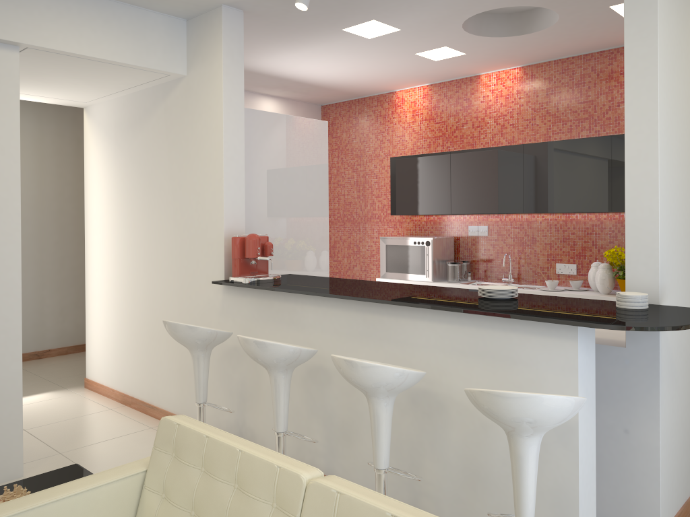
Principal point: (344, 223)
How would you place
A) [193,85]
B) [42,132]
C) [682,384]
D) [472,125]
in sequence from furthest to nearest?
[42,132], [472,125], [193,85], [682,384]

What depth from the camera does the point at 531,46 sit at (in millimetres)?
5374

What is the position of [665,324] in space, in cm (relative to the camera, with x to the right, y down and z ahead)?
(127, 40, 237)

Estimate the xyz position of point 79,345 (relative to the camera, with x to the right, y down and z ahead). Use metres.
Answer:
(-3.33, 1.54, 7.49)

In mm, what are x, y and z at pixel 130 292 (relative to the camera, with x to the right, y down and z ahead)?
(-1889, 610, 5250)

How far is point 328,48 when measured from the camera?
5412 millimetres

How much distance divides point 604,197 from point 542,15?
1.63 meters

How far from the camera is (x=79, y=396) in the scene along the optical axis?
5581mm

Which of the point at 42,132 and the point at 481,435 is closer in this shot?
the point at 481,435

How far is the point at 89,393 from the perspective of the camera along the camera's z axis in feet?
18.7

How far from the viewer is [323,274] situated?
526 cm

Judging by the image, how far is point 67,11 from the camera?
395 centimetres

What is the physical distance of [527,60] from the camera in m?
5.87

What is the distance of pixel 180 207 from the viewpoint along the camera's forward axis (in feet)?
15.4

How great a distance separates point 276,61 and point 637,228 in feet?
12.8

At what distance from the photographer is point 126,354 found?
531cm

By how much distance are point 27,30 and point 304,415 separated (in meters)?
2.99

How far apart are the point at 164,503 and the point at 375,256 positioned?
216 inches

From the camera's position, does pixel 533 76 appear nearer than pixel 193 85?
No

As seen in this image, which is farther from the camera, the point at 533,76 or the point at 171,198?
the point at 533,76

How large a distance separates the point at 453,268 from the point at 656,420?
3.30 m

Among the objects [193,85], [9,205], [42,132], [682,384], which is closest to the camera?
[682,384]

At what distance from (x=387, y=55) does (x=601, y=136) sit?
2061 mm
